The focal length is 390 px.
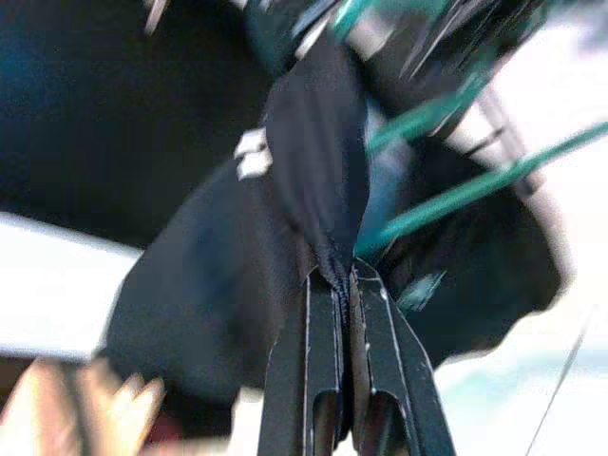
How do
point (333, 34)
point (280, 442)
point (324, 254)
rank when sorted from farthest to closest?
point (333, 34) > point (324, 254) > point (280, 442)

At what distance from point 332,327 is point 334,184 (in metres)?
0.041

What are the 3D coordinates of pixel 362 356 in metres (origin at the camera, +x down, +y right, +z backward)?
(0.024, 0.010, -0.070)

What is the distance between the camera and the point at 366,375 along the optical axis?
0.067 meters

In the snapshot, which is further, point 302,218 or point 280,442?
point 302,218

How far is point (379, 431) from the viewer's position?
0.216 feet

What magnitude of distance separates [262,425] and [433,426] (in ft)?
0.092

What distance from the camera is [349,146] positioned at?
0.359 feet

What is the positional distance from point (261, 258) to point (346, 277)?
4.3cm

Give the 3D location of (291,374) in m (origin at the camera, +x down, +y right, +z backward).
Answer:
(0.027, -0.003, -0.070)

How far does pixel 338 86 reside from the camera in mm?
126

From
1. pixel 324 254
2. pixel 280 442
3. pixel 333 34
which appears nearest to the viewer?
pixel 280 442

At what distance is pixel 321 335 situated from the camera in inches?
2.94

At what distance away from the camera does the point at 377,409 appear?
6.5 cm

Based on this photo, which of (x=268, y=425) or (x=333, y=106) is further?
(x=333, y=106)

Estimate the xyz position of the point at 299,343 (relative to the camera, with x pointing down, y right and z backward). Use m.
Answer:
(0.023, -0.001, -0.075)

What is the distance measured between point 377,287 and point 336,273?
1.1 cm

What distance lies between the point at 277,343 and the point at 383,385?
0.89 inches

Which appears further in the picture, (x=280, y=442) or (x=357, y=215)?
(x=357, y=215)

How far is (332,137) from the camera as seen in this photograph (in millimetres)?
112

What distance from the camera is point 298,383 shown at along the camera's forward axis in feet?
0.222

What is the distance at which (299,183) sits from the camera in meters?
0.109
